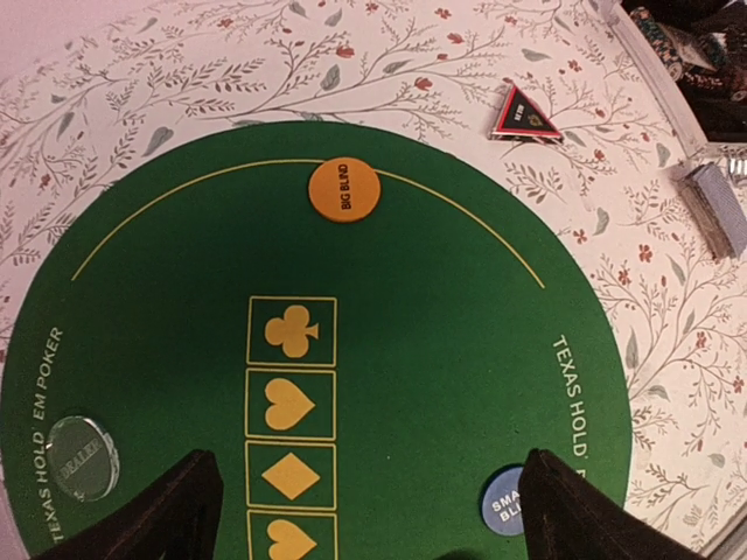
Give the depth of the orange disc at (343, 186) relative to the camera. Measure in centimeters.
27 centimeters.
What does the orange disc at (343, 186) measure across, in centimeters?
5 centimeters.
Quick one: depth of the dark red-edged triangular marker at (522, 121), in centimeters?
29 centimeters.
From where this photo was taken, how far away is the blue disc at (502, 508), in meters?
0.21 meters.
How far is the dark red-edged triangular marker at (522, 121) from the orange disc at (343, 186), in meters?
0.15 meters.
